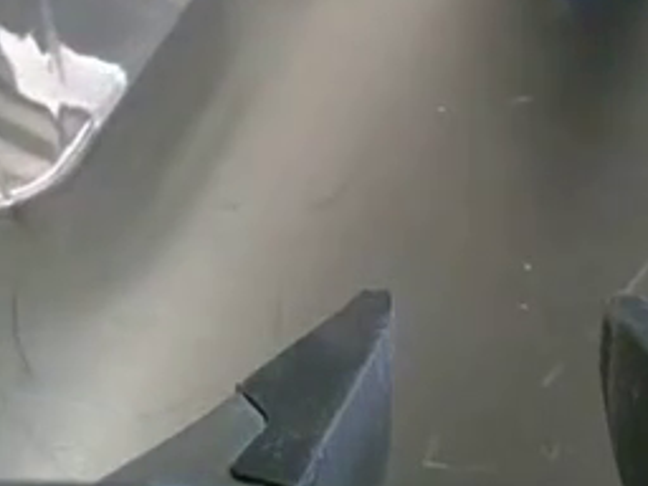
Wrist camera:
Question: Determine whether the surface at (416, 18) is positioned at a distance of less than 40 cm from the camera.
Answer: yes

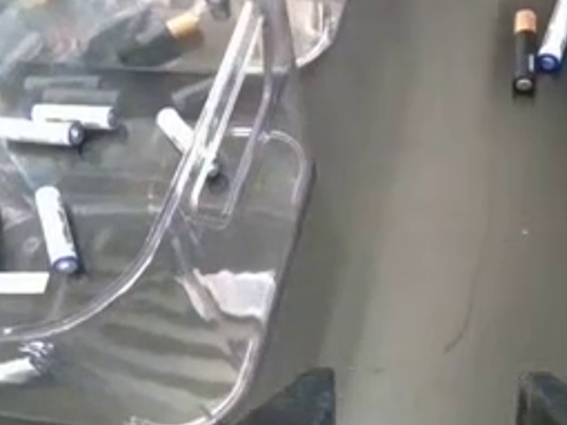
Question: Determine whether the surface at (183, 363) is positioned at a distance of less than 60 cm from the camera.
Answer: yes

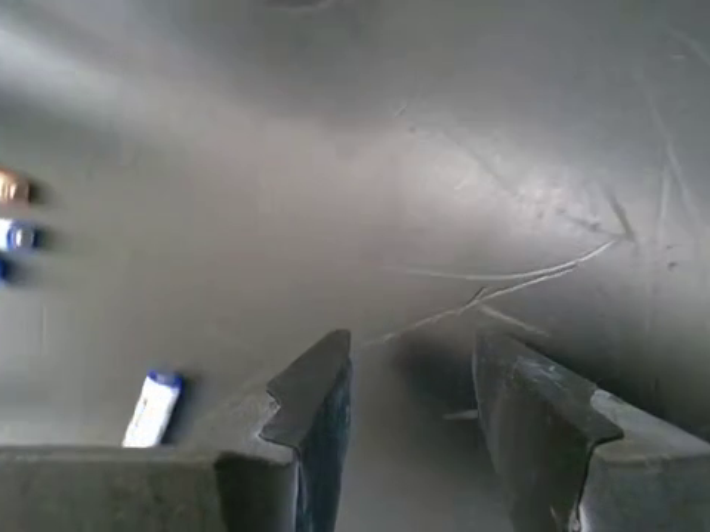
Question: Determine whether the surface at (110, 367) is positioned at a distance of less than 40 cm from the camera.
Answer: yes

